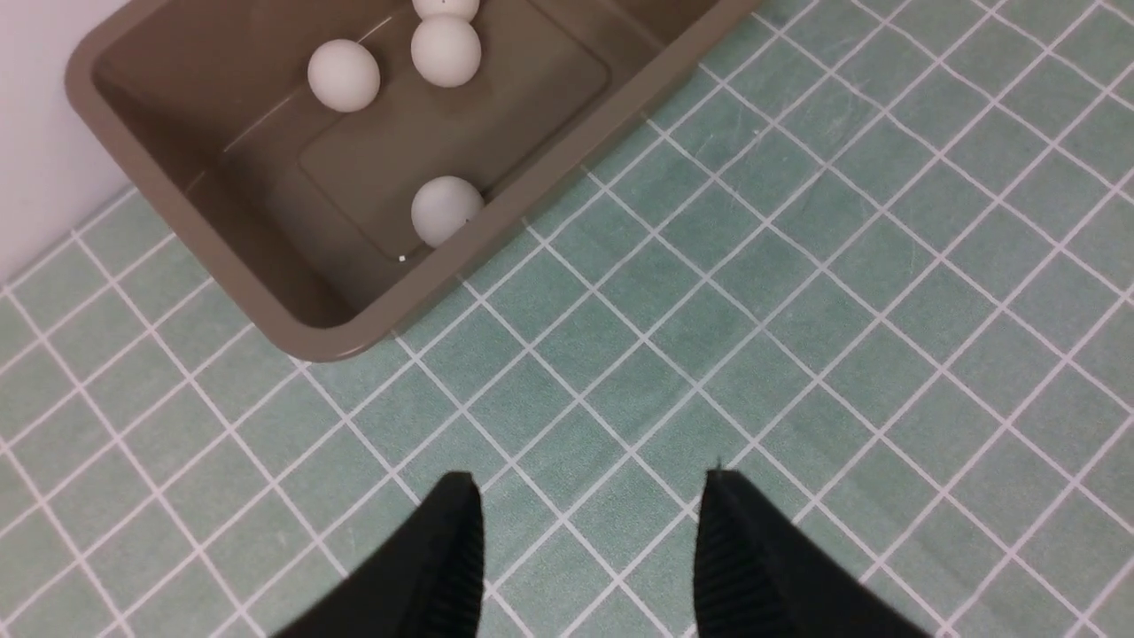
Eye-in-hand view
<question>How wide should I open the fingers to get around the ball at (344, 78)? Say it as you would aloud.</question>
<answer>four centimetres</answer>
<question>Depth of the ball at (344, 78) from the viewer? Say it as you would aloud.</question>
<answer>forty-four centimetres</answer>
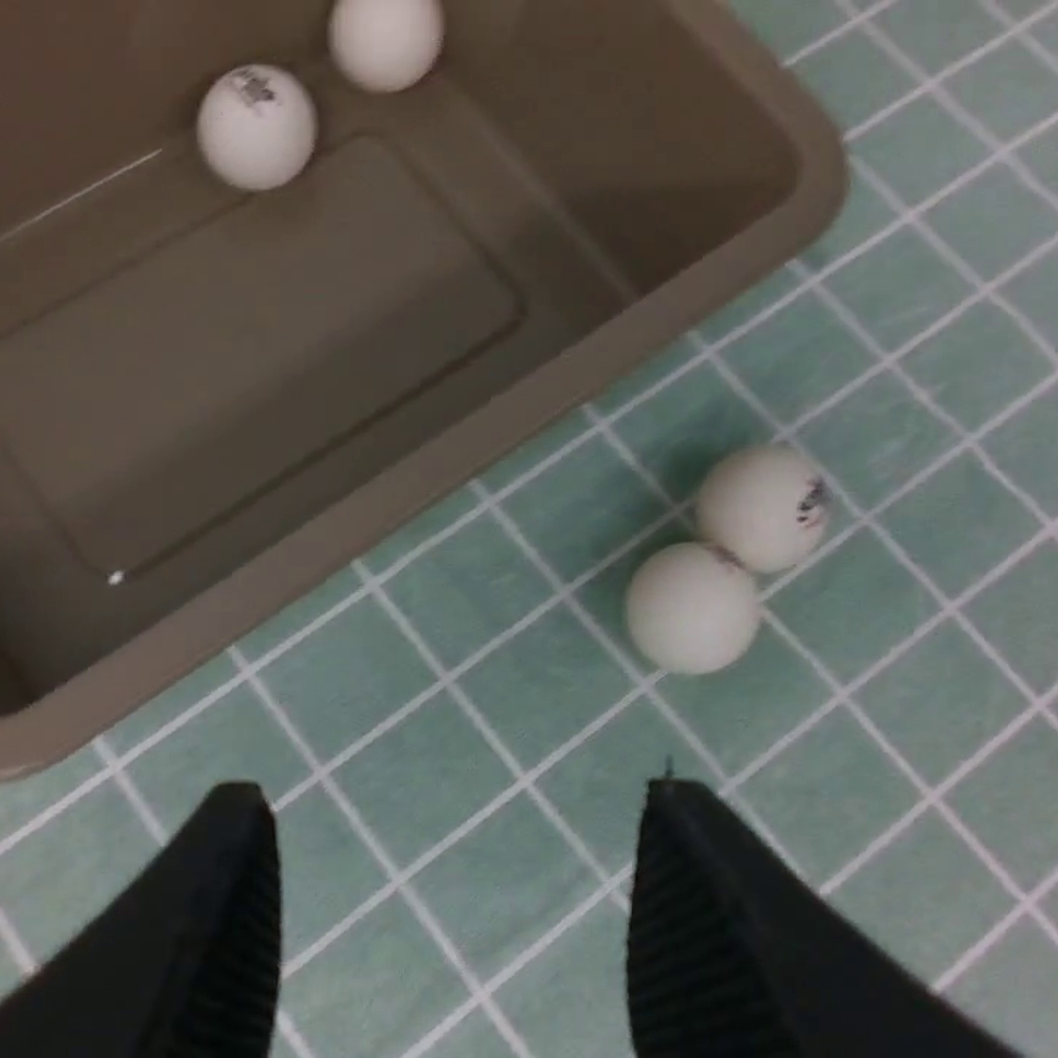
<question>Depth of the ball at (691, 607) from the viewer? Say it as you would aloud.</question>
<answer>thirty-eight centimetres</answer>
